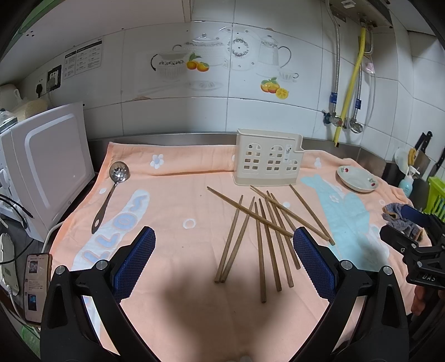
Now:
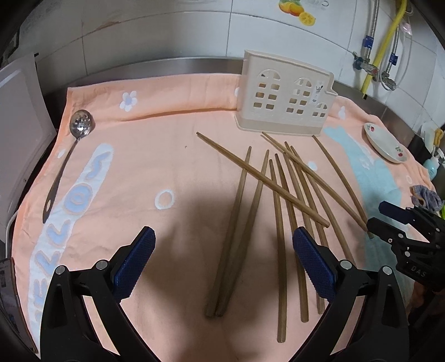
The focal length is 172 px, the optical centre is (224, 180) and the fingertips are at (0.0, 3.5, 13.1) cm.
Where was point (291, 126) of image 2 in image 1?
[272, 180]
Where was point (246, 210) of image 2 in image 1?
[238, 230]
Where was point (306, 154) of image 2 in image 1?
[282, 198]
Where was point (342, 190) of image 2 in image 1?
[308, 217]
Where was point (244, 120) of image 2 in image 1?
[238, 178]
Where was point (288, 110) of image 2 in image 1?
[268, 168]
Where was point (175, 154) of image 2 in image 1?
[194, 199]
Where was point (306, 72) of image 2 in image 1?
[277, 140]
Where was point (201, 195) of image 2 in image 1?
[212, 222]
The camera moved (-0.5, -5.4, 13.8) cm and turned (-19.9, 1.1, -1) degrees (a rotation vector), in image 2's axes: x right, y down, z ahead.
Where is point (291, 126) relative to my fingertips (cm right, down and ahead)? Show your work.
Match in image 1: (272, 180)
Lens distortion: too large to triangulate
Depth by eye ≈ 30.4 cm
Right of the camera ≈ 13.0 cm
Down from the camera ≈ -10.4 cm
Offset = (right, down, depth) - fingertips = (13.0, -10.4, 30.4) - (0.0, 3.5, 13.1) = (13.0, -13.9, 17.3) cm
Between the fingers? no
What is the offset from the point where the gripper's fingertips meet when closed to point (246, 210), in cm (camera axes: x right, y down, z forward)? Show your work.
Match in image 1: (238, 230)
Lens distortion: small
Corrected for the turn = (238, 230) rotated by (19.9, -1.1, 1) degrees = (234, 169)
Parallax in y = 169 - 210 = -41 px
Pixels from centre = 169 - 180 = -11 px
Depth = (focal length × move down - pixels from centre × move ahead) / parallax = (172 × (-5.4) - (-11) × 13.8) / (-41) = (-928.8 - (-151.8)) / (-41) = -777 / (-41) = 19.0 cm
Right of the camera = (x - centre x) × depth / focal length = (246 - 224) × 19.0 / 172 = 2.4 cm
Down from the camera = (y - centre y) × depth / focal length = (210 - 180) × 19.0 / 172 = 3.3 cm
Offset = (right, down, depth) - fingertips = (2.4, 3.3, 19.0) - (0.0, 3.5, 13.1) = (2.4, -0.2, 5.9) cm
Between the fingers? no
